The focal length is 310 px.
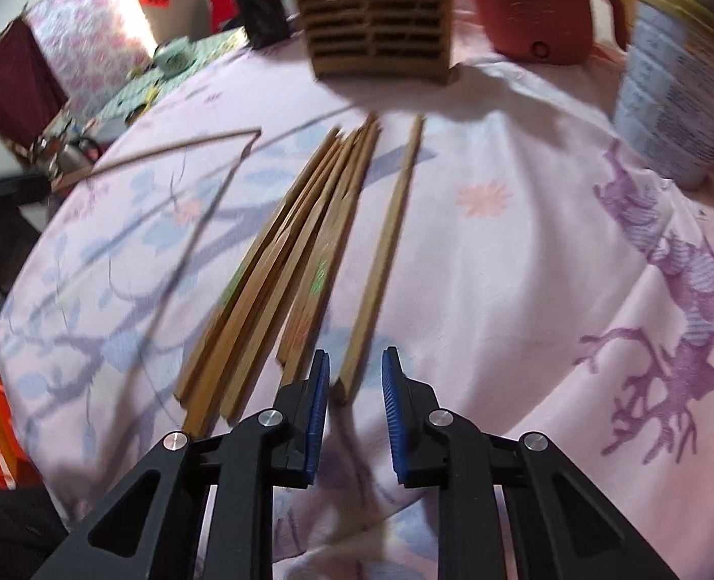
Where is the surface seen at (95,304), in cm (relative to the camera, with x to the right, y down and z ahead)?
(-19.6, 1.3, 17.3)

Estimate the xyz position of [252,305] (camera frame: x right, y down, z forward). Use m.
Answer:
(-0.053, 0.008, 0.152)

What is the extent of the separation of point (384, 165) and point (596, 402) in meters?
0.183

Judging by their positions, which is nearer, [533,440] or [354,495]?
[533,440]

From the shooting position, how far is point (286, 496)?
4.20 inches

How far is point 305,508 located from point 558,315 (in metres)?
0.142

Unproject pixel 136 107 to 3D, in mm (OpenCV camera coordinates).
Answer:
(-1106, -899, 1066)

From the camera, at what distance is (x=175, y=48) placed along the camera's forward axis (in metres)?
1.036

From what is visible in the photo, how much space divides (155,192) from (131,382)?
6.64 inches

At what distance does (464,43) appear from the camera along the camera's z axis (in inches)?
11.75

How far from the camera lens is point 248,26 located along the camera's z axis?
35.9 cm

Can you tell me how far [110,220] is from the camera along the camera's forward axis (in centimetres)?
21.9

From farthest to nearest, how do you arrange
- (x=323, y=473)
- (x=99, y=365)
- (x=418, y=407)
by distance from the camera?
(x=99, y=365), (x=323, y=473), (x=418, y=407)

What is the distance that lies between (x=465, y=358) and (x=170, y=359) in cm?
14.9

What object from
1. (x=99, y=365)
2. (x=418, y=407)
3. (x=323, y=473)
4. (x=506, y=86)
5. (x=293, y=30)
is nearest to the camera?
(x=418, y=407)

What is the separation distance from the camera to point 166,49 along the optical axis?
1.021 m

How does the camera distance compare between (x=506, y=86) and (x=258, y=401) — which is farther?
(x=506, y=86)

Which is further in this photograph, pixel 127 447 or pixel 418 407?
pixel 127 447

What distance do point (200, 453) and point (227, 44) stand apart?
6.497ft

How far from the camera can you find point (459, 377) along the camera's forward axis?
0.402 feet

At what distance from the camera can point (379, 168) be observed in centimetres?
19.1

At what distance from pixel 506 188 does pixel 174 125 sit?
1.170 ft

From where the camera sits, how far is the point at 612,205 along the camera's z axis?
153mm
